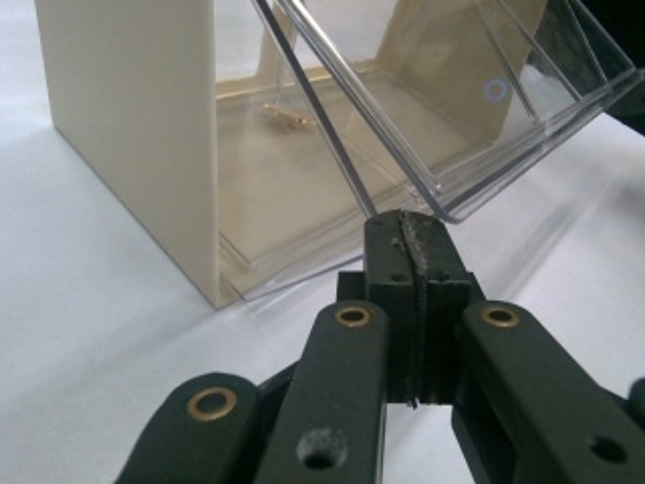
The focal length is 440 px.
The spot at x=468, y=230 appears at a camera distance of 25.3 centimeters.
The camera depth at the spot at x=615, y=172 is 37.9 centimeters.
The spot at x=388, y=265 appears at a camera distance of 9.3 centimeters.
